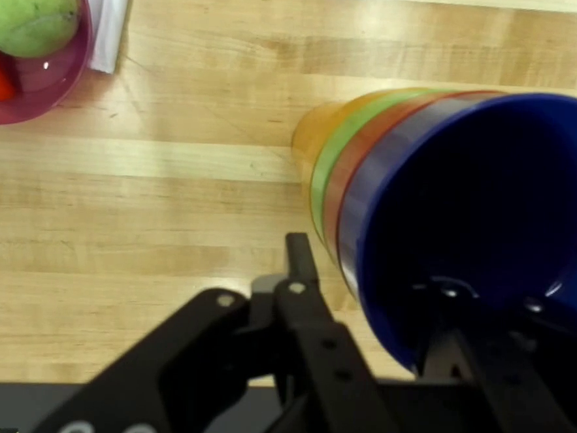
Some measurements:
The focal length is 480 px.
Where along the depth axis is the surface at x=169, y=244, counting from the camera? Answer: 35.9 cm
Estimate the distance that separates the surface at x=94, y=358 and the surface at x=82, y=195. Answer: 13.3 cm
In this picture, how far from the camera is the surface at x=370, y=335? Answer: 39.1 cm
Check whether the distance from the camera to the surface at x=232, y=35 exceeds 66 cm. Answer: no
